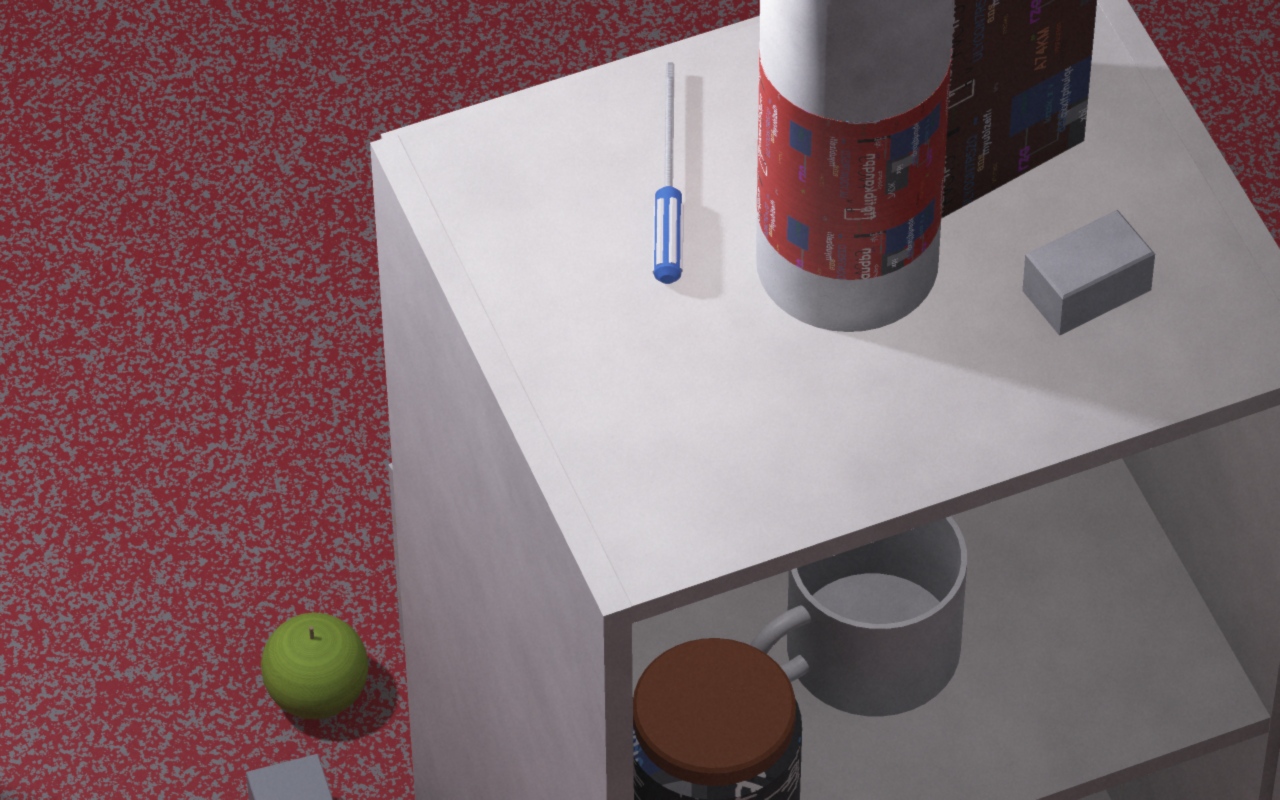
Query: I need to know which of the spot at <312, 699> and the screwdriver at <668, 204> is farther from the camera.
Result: The spot at <312, 699>
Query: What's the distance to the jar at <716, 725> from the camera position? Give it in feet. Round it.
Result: 9 ft
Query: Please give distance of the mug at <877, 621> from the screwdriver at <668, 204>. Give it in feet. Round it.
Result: 1 ft
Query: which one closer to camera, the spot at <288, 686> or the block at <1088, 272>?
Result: The block at <1088, 272>
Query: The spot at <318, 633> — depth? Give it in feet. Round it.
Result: 10 ft
